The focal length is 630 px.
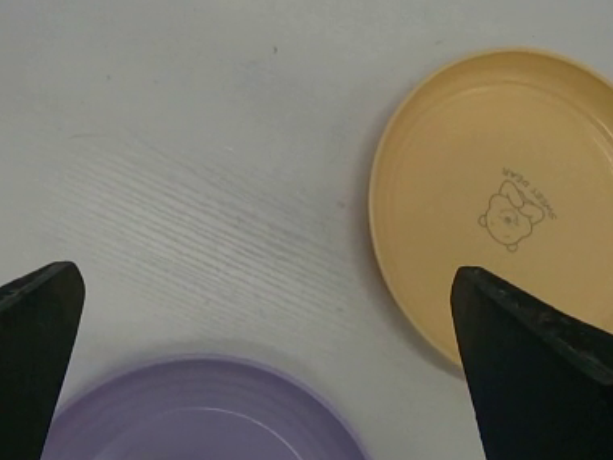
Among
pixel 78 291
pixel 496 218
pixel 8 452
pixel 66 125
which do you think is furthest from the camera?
pixel 496 218

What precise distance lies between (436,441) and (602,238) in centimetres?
16.1

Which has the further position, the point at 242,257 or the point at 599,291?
the point at 599,291

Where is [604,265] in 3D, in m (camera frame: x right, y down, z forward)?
(0.182, 0.021, 0.390)

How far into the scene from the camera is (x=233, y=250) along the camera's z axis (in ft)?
1.150

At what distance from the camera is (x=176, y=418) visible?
1.067ft

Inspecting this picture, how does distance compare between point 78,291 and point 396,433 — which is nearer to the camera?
point 78,291

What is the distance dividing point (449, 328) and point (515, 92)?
15.3cm

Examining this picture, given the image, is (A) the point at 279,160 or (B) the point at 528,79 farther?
(B) the point at 528,79

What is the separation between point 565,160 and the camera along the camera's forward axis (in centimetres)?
39.5

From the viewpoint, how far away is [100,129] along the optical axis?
345 millimetres

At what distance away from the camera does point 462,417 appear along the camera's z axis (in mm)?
364

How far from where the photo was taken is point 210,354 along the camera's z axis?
32.1cm

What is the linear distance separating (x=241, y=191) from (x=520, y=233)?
0.169m

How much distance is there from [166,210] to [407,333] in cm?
15.2

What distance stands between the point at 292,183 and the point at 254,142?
3.2 cm

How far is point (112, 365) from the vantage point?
331 mm

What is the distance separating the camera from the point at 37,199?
334mm

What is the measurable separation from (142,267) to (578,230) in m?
0.261

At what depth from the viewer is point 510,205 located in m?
0.384

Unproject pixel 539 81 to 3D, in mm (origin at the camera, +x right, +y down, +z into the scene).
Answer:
(145, -92, 390)

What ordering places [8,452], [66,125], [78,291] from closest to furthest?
[8,452]
[78,291]
[66,125]

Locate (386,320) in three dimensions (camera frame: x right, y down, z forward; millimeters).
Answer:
(45, 51, 362)
